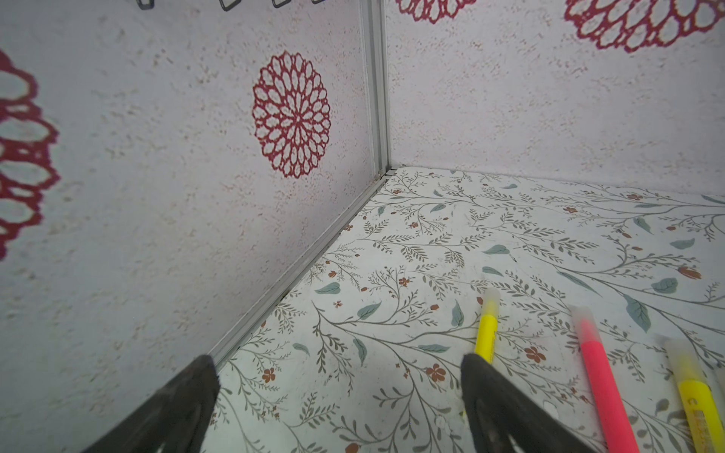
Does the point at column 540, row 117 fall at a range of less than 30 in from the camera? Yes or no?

Yes.

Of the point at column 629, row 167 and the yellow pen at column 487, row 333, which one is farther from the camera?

point at column 629, row 167

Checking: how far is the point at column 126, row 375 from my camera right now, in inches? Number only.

10.7

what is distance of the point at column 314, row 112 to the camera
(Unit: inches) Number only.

16.8

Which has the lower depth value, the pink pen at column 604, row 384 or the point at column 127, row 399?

pink pen at column 604, row 384

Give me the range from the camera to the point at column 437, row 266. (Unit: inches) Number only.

13.0

